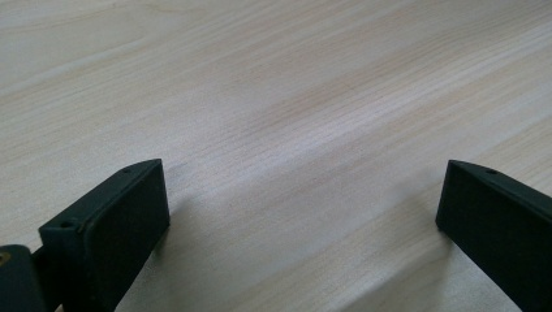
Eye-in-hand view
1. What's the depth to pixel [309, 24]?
5.6 in
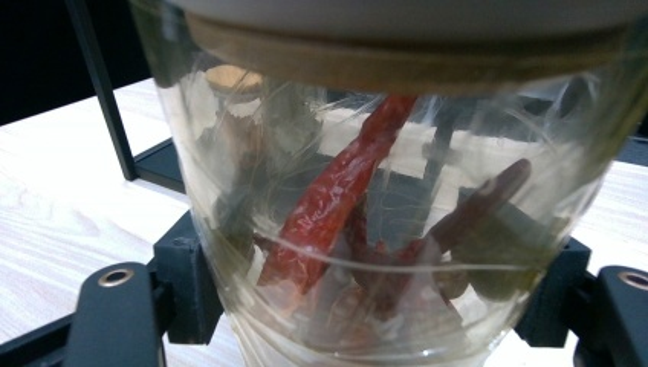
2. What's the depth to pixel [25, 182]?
13.2 in
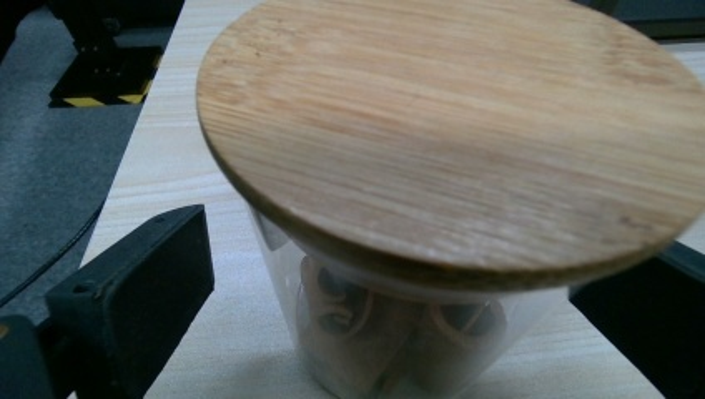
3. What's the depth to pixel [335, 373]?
3.3 in
